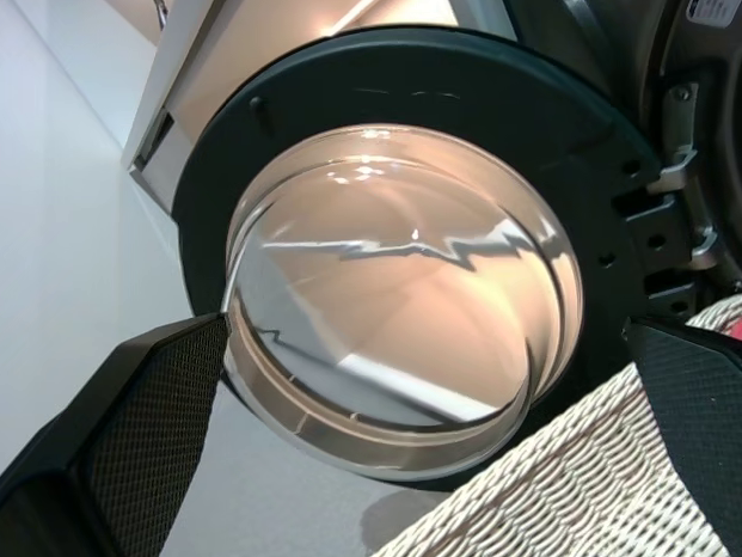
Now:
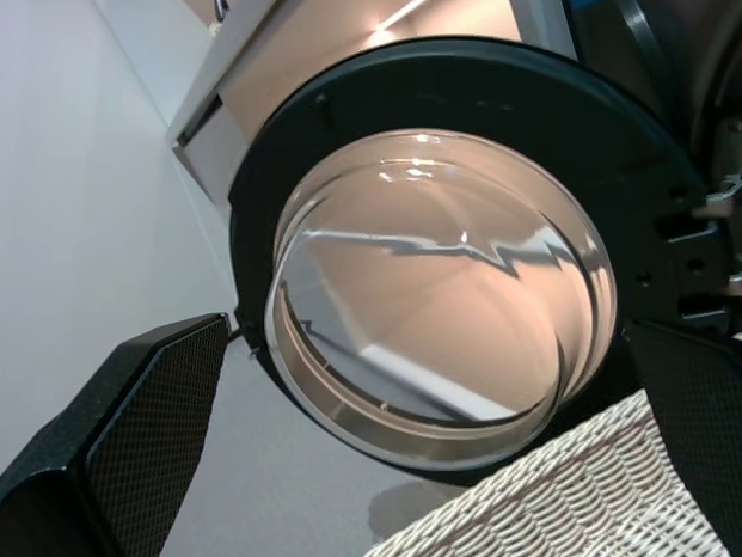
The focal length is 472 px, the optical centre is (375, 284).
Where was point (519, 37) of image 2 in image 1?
[455, 22]
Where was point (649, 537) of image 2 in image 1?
[636, 529]
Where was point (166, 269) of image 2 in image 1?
[134, 296]
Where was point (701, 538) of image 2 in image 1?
[690, 524]
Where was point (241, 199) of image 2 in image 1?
[186, 215]
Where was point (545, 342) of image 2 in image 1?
[511, 337]
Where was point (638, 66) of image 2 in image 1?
[579, 43]
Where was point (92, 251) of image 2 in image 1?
[53, 285]
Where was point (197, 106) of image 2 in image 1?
[149, 126]
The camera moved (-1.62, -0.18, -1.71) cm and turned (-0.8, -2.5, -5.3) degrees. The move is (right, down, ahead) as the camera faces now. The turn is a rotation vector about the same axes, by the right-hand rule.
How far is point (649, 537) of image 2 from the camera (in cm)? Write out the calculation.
Match in image 1: (636, 529)
Lens distortion: small
Corrected for the turn = (636, 529) rotated by (0.8, 2.5, 5.3) degrees = (637, 551)
Parallax in y = 551 − 537 = 14 px
Pixels from centre = 551 − 284 = 267 px
Depth = (focal length × move down − pixels from centre × move ahead) / parallax = (472 × (-0.18) − 267 × (-1.71)) / 14 = (-84.96 − (-456.57)) / 14 = 371.61 / 14 = 26.5 cm
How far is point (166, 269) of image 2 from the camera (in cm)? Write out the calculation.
Match in image 1: (134, 296)
Lens distortion: small
Corrected for the turn = (134, 296) rotated by (0.8, 2.5, 5.3) degrees = (160, 268)
Parallax in x = 160 − 166 = -6 px, too small to triangulate
Depth ≈ 159.6 cm
